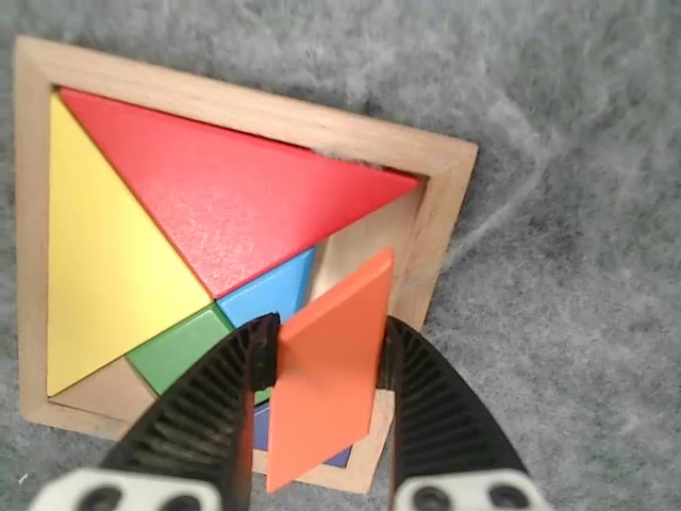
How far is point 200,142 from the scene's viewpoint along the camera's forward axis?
13.3 centimetres

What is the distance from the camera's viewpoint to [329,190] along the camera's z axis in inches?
5.31

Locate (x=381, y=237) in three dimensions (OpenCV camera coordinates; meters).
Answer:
(0.014, -0.004, 0.146)

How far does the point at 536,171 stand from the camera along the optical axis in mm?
139

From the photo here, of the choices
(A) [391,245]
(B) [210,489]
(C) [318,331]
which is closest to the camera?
(B) [210,489]

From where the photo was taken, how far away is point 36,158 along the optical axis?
0.14 meters

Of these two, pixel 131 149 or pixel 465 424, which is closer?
pixel 465 424

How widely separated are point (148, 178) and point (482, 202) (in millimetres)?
97

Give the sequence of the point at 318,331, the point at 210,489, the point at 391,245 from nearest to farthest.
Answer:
the point at 210,489 < the point at 318,331 < the point at 391,245

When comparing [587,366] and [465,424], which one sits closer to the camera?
[465,424]

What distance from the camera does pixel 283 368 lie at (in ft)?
0.41

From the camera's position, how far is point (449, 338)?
0.16 metres

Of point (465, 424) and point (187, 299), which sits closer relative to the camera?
point (465, 424)

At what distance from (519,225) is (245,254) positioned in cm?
8.2

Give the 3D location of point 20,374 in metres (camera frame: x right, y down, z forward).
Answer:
(-0.107, 0.041, 0.164)

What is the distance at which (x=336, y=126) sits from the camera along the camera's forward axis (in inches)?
5.15

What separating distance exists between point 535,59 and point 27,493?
0.24m

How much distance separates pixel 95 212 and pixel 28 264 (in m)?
0.03

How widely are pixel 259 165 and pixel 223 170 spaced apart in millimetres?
10

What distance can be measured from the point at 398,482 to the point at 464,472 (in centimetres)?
1.1

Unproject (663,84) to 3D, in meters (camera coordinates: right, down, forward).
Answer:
(0.088, -0.045, 0.129)

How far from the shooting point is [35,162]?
0.461ft

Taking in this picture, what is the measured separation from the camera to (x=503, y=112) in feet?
0.44
